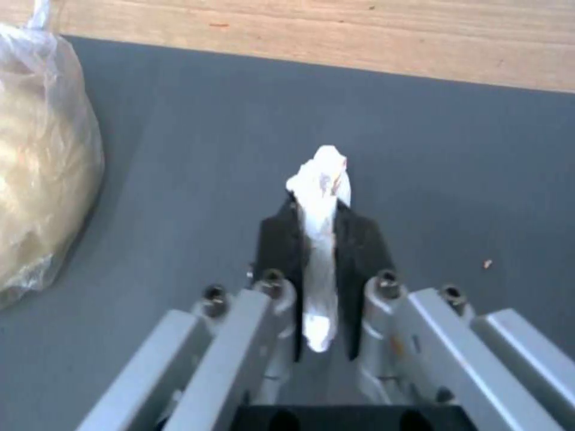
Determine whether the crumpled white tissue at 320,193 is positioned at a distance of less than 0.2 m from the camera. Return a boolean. True
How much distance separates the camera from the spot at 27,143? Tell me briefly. 0.112 m or so.
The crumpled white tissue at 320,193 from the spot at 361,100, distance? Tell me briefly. Somewhere around 0.066 m.
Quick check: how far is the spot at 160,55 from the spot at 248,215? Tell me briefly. 0.102 m
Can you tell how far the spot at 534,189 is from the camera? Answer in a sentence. That's 0.145 m.
